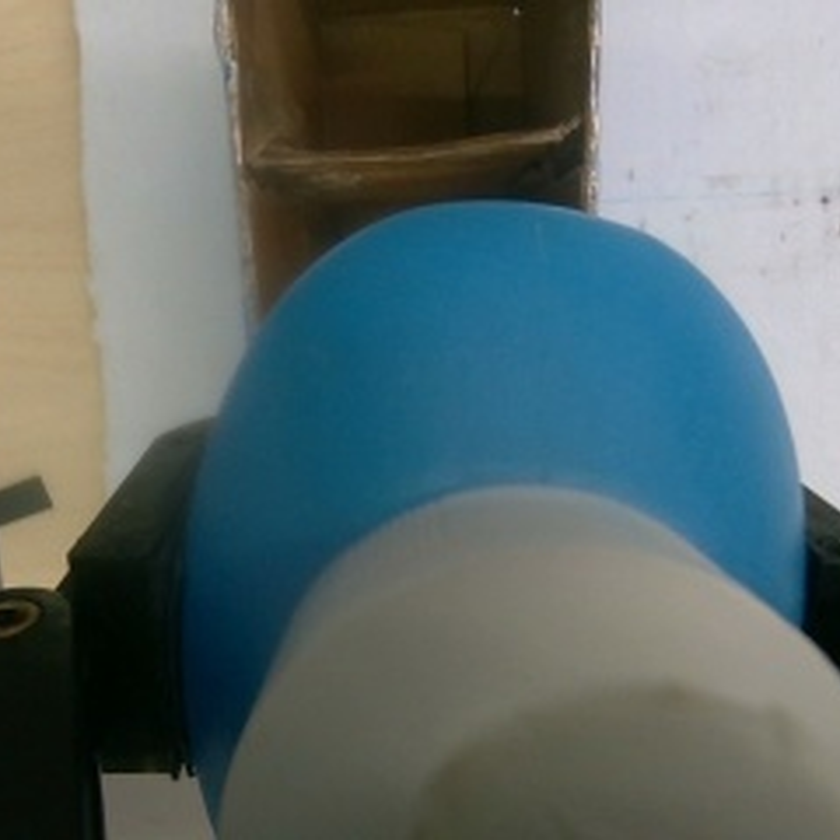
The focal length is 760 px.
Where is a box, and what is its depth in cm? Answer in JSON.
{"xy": [411, 106], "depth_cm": 37.1}
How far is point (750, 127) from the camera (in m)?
0.364
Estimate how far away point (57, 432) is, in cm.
43.9
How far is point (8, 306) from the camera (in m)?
0.428
